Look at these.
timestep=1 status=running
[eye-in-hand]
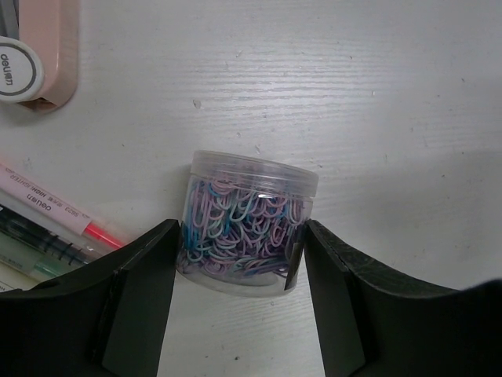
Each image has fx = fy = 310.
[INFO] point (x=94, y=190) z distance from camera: 16 cm.
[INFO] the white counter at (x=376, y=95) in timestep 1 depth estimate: 19 cm.
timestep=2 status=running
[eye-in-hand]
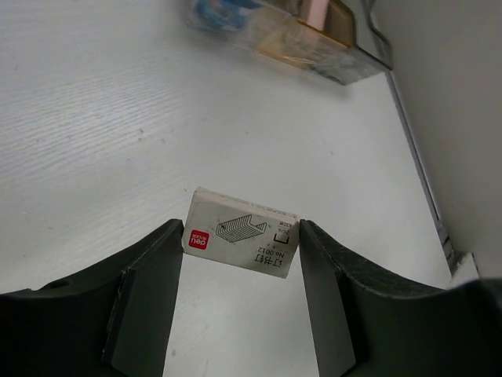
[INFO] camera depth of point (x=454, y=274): 53 cm.
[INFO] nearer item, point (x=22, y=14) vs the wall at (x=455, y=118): Point (x=22, y=14).
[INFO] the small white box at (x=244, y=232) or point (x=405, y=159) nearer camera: The small white box at (x=244, y=232).
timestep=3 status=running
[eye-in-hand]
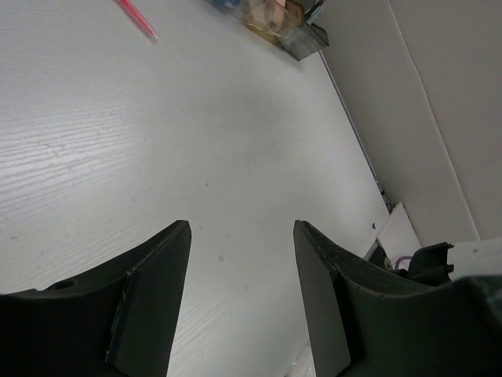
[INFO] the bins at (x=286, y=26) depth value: 50 cm.
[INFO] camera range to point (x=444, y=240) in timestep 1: 20 cm.
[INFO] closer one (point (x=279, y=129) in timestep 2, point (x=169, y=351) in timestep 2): Point (x=169, y=351) in timestep 2.
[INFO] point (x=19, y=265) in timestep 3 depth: 21 cm.
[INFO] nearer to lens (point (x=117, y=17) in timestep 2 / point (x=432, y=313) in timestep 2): Point (x=432, y=313) in timestep 2.
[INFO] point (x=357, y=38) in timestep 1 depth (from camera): 18 cm.
